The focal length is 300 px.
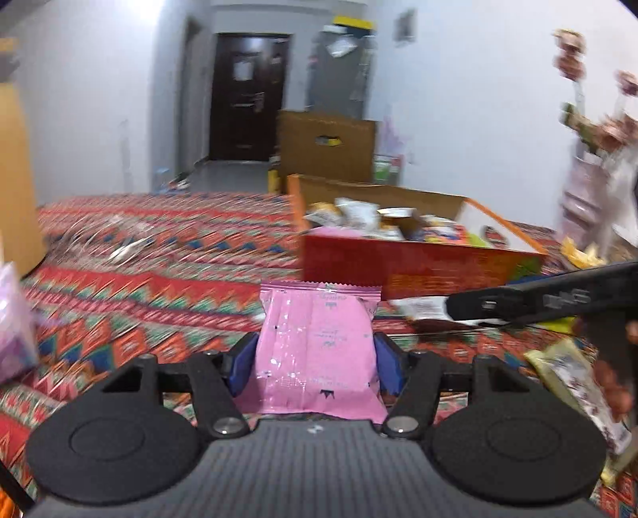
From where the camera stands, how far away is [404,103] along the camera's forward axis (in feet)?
6.079

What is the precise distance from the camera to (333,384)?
0.125 m

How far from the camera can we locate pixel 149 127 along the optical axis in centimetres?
207.9

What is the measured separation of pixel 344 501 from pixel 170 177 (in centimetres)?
333.6

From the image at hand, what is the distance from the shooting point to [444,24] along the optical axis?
3.938 feet

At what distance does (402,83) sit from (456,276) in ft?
6.931

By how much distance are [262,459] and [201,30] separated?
447.3cm

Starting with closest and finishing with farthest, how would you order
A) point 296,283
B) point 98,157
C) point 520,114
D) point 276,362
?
point 276,362, point 296,283, point 520,114, point 98,157

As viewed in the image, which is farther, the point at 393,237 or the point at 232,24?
the point at 232,24

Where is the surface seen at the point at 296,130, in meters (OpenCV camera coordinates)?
(-0.078, -0.515, 1.053)

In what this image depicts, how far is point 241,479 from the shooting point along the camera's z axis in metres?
0.042

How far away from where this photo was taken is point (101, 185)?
2.189 m

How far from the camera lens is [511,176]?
0.954m

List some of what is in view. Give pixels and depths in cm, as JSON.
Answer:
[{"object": "patterned red woven tablecloth", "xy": [160, 278], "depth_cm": 28.8}]

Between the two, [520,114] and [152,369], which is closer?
[152,369]

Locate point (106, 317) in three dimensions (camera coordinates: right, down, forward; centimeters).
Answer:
(-19.4, 4.8, 22.2)

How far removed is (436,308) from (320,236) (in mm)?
127

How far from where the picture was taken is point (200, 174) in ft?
11.705
